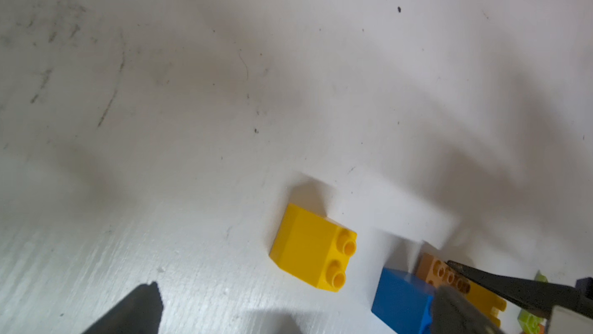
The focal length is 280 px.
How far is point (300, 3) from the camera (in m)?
0.156
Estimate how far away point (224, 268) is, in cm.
14.7
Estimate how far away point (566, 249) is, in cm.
40.0
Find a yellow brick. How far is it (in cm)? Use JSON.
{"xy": [314, 247], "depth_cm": 14.7}
